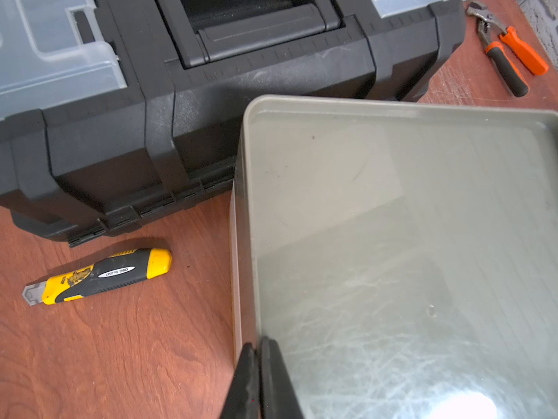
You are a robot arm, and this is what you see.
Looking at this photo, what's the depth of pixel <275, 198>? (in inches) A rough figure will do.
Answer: Pixel <275, 198> sits about 5 inches away.
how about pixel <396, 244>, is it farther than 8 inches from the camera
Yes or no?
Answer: no
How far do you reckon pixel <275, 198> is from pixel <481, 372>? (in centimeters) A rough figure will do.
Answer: Roughly 13 centimeters in a straight line.
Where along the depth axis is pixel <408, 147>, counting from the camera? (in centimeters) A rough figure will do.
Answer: 16 centimeters or so.
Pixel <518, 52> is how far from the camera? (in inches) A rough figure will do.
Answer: About 20 inches.
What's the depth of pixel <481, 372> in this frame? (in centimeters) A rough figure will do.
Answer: Estimated at 12 centimeters.
